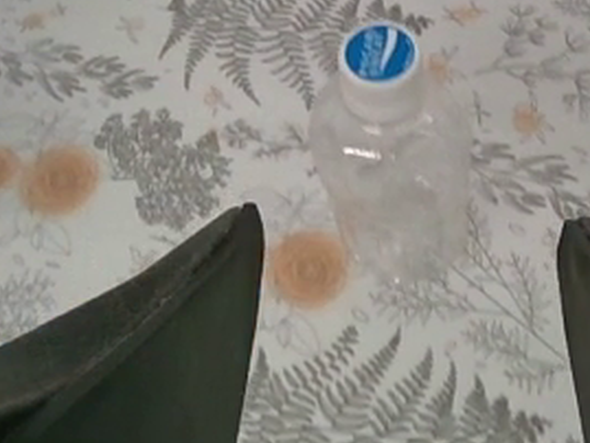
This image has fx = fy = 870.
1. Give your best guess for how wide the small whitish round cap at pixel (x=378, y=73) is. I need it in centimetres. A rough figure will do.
~3 cm
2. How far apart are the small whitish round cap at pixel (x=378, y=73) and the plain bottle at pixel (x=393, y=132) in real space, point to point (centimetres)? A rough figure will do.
~3 cm
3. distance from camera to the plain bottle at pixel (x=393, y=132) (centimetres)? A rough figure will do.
~32 cm
